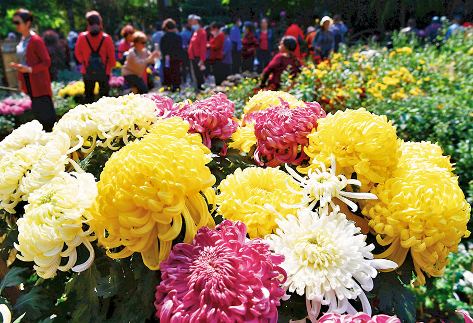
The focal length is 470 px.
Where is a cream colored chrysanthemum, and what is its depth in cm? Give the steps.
Location: (57, 224)
Edge pixels: (39, 276), (76, 172)
Apparent size = sqrt((76 - 39)**2 + (276 - 172)**2) = 110 px
True size ~ 13.2 cm
Depth = focal length * true size / apparent size = 470 * 13.2 / 110 = 56.4 cm
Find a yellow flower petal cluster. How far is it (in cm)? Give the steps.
Location: (154, 192)
Edge pixels: (119, 257), (188, 123)
Apparent size = sqrt((188 - 119)**2 + (257 - 123)**2) = 151 px
True size ~ 16.7 cm
Depth = focal length * true size / apparent size = 470 * 16.7 / 151 = 52.0 cm
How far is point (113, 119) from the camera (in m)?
0.69
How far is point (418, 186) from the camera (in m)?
0.56
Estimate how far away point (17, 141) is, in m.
0.77
